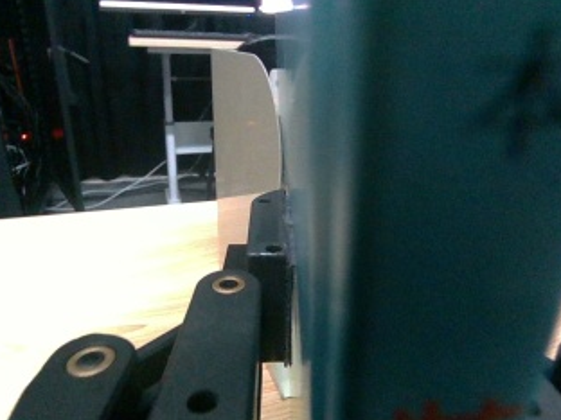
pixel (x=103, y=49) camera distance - 6 feet
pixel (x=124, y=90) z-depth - 6 feet
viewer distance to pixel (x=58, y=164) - 5 feet
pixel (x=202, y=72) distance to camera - 6 feet
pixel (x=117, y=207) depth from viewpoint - 6 feet
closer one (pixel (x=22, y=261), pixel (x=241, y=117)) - pixel (x=241, y=117)
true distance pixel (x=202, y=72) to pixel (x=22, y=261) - 5 feet
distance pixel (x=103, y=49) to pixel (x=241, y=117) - 6 feet
